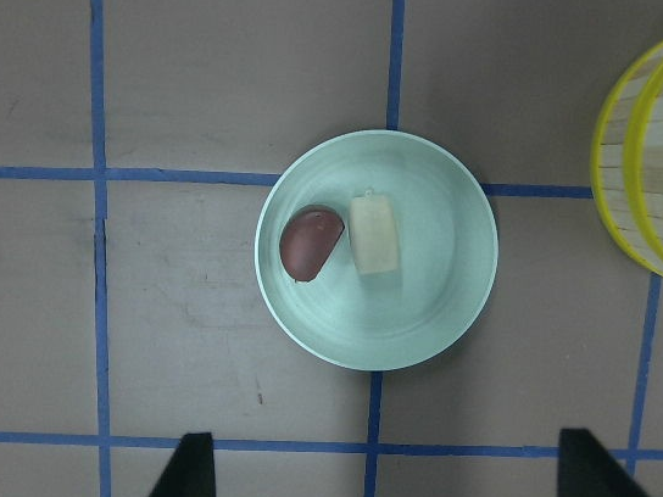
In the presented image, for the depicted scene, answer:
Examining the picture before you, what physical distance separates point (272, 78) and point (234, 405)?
0.285 meters

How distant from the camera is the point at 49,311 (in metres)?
0.491

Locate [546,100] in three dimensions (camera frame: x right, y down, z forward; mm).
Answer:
(178, -123, 463)

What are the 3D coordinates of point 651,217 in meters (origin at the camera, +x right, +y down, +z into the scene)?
(0.227, -0.022, 0.396)

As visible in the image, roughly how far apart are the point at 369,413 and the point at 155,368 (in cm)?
19.4

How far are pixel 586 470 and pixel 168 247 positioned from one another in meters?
0.407

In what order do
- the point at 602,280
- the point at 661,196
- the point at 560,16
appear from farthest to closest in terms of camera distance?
the point at 602,280, the point at 560,16, the point at 661,196

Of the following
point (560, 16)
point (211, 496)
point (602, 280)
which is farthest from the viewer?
point (602, 280)

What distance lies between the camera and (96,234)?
0.480 metres

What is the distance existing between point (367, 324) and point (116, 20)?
32.5 centimetres

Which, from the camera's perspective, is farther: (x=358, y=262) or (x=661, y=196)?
(x=358, y=262)

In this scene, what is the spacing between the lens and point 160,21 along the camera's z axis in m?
0.451

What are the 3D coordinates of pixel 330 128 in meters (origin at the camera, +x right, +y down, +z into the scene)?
(0.000, -0.100, 0.467)

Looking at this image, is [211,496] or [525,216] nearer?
[211,496]

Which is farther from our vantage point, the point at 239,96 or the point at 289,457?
the point at 289,457

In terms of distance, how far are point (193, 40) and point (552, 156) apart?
312 millimetres

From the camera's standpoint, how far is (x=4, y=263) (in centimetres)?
48.3

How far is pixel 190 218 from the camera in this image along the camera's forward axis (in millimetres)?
478

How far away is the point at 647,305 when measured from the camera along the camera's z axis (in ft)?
1.618

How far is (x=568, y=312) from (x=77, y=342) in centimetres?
43.1

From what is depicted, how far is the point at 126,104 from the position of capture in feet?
1.515

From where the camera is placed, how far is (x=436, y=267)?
483 millimetres

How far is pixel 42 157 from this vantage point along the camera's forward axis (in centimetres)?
46.9
